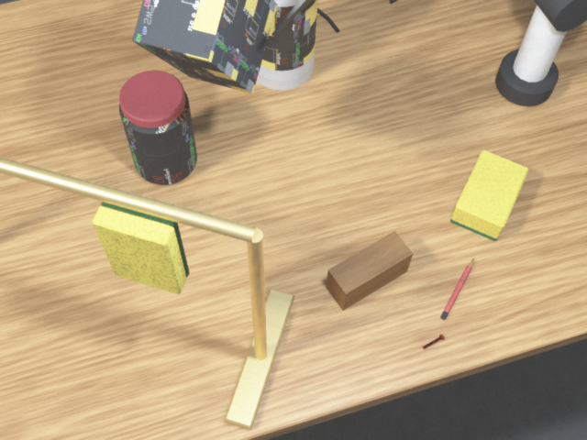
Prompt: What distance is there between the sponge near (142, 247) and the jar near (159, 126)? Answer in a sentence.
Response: In the real scene, the sponge near (142, 247) and the jar near (159, 126) are separated by 26 cm, point to point.

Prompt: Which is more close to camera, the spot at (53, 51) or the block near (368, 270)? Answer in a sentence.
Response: Of the spot at (53, 51) and the block near (368, 270), the camera is closer to the block near (368, 270).

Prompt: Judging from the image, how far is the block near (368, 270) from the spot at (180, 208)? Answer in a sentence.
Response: The estimated distance from the spot at (180, 208) to the block near (368, 270) is 31 cm.

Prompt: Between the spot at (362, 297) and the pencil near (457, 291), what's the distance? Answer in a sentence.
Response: Measured point to point, the spot at (362, 297) and the pencil near (457, 291) are 11 cm apart.

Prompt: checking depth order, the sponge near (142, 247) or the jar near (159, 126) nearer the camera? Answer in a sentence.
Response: Of the jar near (159, 126) and the sponge near (142, 247), the one nearer the lens is the sponge.

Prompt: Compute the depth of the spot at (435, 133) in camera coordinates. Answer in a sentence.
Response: The z-distance from the camera to the spot at (435, 133) is 103 cm.

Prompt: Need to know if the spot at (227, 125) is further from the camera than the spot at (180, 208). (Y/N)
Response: Y

